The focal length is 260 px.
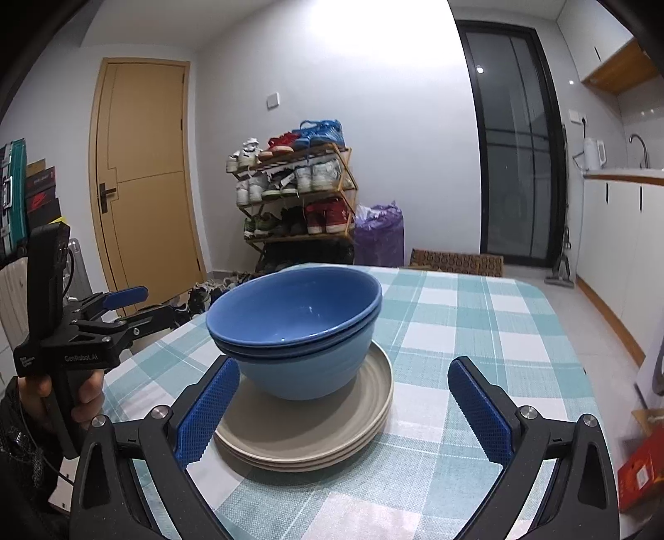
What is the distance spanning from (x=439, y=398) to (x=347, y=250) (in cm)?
116.2

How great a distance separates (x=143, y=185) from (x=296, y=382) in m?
2.13

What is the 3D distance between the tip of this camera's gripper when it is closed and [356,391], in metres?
0.14

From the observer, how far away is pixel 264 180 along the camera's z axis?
1.25m

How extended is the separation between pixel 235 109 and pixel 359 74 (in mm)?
989

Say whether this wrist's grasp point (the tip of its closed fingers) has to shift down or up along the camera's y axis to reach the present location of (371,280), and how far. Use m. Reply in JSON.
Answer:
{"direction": "up", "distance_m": 0.043}

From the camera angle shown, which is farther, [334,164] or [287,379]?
[334,164]

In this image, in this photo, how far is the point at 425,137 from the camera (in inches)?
41.97

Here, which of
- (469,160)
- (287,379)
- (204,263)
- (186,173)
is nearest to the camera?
(287,379)

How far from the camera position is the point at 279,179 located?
1243 mm

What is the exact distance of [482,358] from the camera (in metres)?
0.30

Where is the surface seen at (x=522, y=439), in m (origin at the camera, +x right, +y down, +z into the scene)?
(0.053, 0.045, 0.052)

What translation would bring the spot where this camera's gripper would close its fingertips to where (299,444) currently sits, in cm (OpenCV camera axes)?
(-4.1, 10.3, 6.3)

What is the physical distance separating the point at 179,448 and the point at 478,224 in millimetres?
1348

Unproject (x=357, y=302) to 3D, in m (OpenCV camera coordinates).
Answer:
(0.014, 0.017, 0.275)

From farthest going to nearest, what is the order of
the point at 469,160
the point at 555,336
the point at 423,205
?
the point at 423,205, the point at 469,160, the point at 555,336

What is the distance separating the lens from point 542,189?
136.0 cm

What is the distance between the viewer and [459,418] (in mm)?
215

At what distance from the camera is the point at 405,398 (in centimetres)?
25.5

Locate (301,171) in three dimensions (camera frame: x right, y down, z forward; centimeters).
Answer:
(-20.2, -54.8, 110.7)

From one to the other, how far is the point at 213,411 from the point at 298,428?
157mm

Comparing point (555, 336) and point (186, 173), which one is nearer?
point (555, 336)

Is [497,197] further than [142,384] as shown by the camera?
Yes

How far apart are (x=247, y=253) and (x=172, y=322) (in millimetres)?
1837

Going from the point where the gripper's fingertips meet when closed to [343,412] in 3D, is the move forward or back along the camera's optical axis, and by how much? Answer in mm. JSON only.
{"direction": "forward", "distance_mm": 98}

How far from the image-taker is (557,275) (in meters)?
1.44

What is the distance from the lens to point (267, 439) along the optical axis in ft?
0.65
